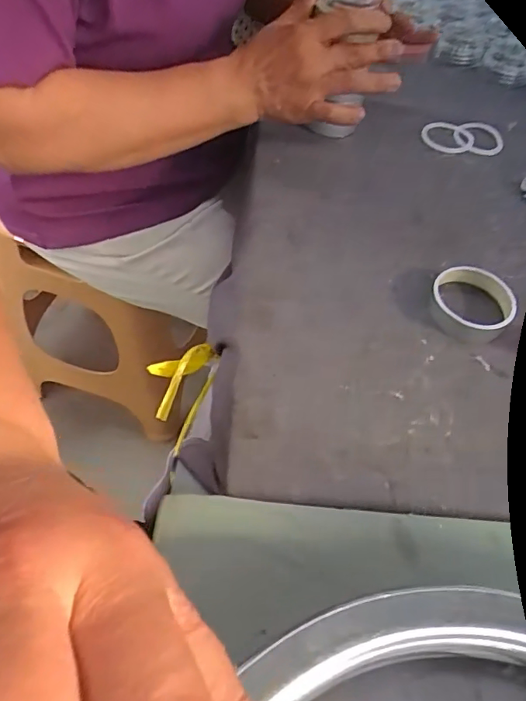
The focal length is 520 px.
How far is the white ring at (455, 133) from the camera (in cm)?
55.2
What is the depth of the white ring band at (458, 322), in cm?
40.6
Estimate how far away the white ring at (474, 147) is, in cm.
55.2
